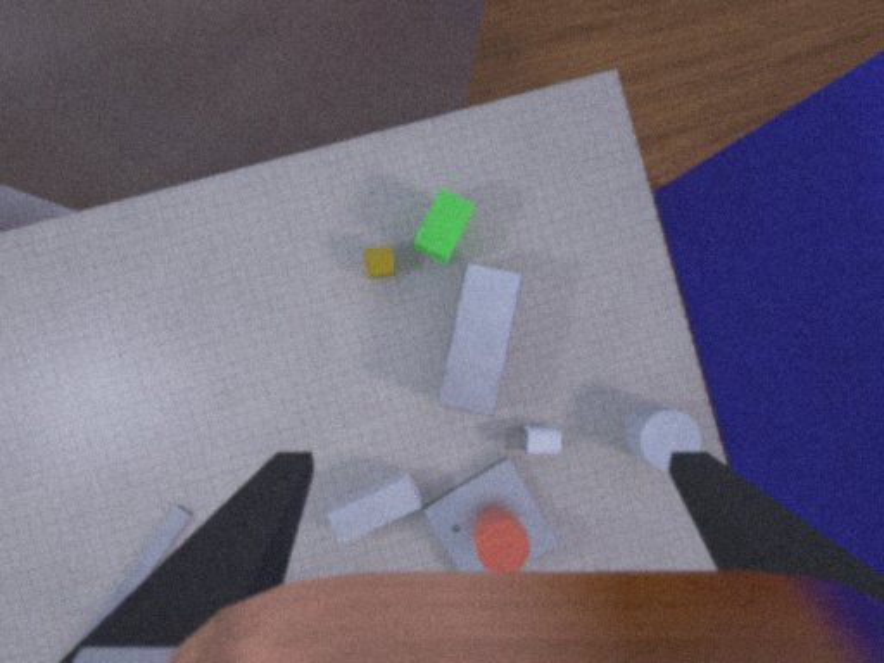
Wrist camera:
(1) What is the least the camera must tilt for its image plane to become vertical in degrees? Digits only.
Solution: 88
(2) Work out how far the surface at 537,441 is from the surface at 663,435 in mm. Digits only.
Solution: 78
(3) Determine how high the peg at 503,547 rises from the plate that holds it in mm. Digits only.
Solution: 24
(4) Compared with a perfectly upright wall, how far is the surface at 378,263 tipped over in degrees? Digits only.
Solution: 90
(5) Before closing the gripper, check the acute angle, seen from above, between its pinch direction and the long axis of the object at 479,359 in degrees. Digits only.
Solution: 79
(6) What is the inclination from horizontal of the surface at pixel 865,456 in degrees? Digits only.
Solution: 90
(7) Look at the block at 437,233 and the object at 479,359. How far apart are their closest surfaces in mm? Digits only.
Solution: 11
